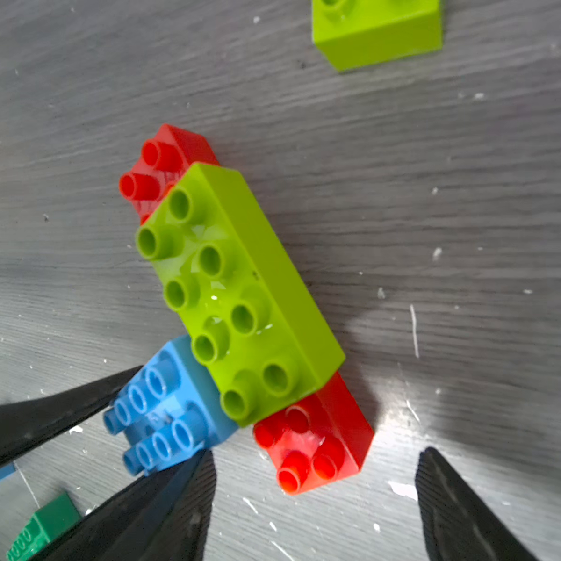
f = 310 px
- lateral move to align with the blue brick at [168, 407] (inches; positive means right): -2
- the lime lego brick at [364, 32] from fingertips, gripper axes (inches; count right and up and forward as positive): +0, +4, +1
- the toy at [264, 343] horizontal side vs hand: left
